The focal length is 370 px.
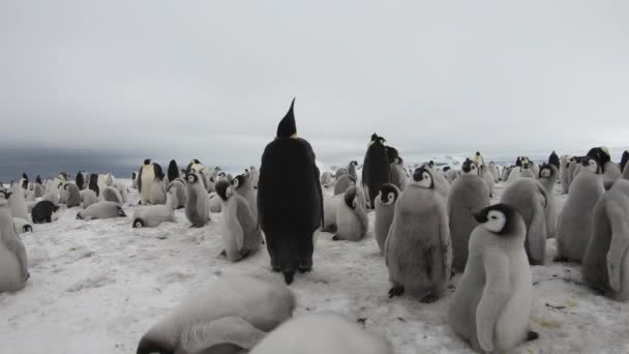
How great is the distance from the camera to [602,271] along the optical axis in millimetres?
3262

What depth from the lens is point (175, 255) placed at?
513 centimetres

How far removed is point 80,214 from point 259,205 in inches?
280

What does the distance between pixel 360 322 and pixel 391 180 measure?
6.66 meters

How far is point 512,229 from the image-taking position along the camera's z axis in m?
2.49

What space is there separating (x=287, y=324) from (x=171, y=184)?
362 inches

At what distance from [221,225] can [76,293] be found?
1797 mm

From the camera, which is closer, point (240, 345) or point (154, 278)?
point (240, 345)

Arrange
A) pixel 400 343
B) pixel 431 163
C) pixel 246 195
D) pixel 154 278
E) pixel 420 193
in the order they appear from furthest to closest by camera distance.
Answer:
pixel 431 163
pixel 246 195
pixel 154 278
pixel 420 193
pixel 400 343

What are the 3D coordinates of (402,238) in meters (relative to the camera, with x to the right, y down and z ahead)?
(0.81, 0.57, 3.37)

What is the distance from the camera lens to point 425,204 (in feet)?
10.9

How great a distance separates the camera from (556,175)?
544 centimetres

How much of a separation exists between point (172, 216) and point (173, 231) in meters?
1.20

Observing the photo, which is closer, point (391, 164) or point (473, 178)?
point (473, 178)

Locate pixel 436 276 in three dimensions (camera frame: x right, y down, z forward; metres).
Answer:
(1.09, 0.90, 3.29)

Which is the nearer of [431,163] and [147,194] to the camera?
[147,194]

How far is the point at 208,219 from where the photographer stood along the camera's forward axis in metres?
7.69

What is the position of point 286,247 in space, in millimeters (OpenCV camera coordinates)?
(-324, 808, 4176)

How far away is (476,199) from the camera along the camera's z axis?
3.96 meters

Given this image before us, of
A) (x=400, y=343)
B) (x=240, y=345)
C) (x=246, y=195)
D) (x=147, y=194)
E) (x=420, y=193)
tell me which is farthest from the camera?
(x=147, y=194)

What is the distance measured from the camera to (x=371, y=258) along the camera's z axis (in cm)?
491

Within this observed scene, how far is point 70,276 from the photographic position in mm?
4309

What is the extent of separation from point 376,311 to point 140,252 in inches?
146
